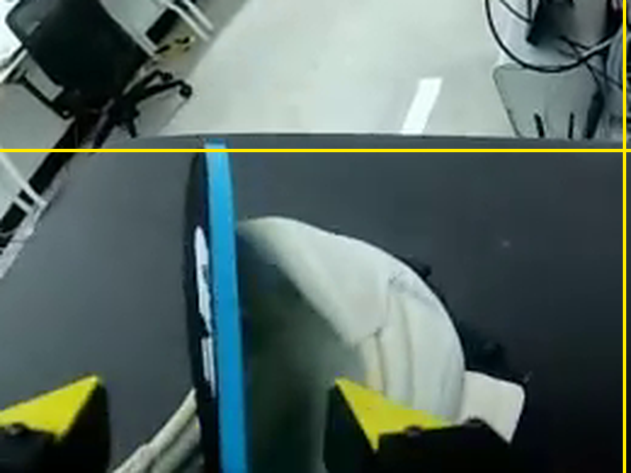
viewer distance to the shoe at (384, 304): 14.6 centimeters
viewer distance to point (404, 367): 13.8 centimeters
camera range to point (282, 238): 15.7 centimeters
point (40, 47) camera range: 188.7 centimeters
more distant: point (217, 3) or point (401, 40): point (217, 3)
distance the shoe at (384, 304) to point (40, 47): 228.0 centimeters
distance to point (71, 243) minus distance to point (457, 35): -116.9 centimeters
